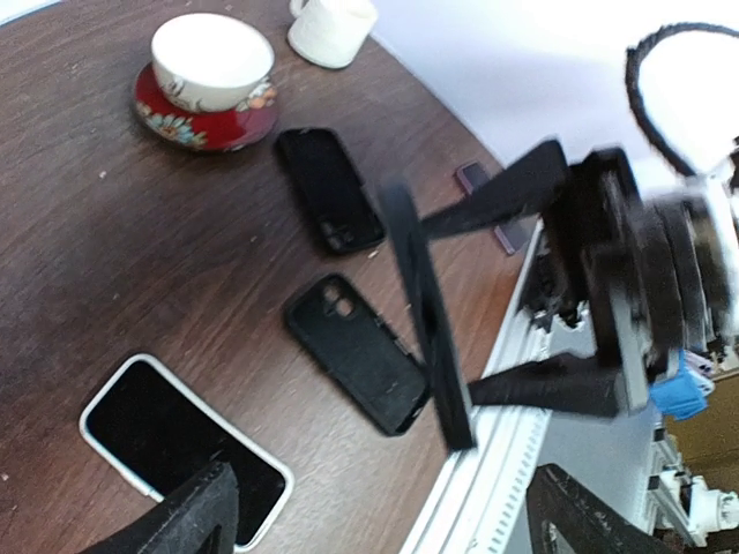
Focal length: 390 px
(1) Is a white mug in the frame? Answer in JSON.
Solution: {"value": true}
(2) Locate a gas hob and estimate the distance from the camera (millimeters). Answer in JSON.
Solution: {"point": null, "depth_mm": null}
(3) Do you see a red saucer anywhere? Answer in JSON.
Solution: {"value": true}
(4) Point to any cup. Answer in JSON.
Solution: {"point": [214, 59]}
